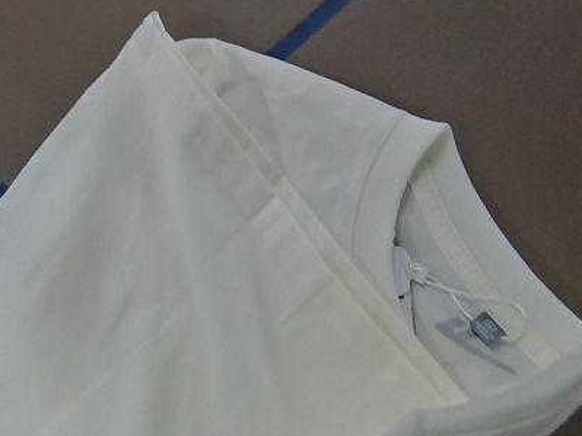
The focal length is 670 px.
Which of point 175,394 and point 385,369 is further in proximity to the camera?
point 175,394

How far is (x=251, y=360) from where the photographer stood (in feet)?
1.137

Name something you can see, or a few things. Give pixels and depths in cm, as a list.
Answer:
- shirt (169, 333): 36.3 cm

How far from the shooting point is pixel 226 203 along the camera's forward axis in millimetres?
356

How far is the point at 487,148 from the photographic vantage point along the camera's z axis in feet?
1.084

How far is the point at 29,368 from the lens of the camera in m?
0.389

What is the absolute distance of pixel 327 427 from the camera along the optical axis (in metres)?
0.332

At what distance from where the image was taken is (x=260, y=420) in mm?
342

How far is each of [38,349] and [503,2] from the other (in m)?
0.314

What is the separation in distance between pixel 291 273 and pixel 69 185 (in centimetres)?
14.7

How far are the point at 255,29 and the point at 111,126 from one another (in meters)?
0.100

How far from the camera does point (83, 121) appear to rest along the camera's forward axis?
15.34 inches

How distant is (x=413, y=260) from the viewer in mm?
333

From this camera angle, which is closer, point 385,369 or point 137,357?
point 385,369

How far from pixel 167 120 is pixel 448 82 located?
150 millimetres

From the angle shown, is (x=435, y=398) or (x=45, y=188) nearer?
(x=435, y=398)

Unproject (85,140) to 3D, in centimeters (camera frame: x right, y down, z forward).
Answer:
(-12.1, -4.6, 38.9)

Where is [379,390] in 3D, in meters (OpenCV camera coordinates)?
(0.042, 0.082, 0.326)
